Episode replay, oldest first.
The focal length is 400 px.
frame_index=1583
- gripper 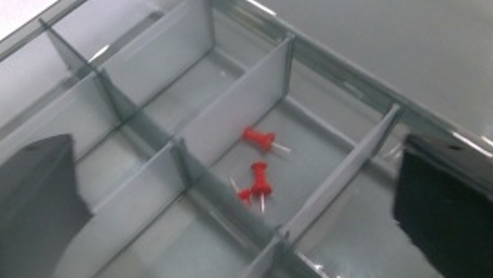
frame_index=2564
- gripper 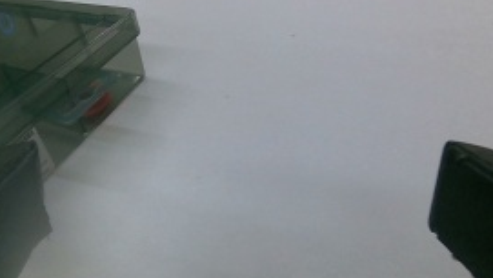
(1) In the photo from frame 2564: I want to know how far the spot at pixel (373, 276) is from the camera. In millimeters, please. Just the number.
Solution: 149
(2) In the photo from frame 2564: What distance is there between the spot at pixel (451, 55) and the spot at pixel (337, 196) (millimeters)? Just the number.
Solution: 133
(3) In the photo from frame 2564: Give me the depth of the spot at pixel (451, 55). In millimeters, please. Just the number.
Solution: 249
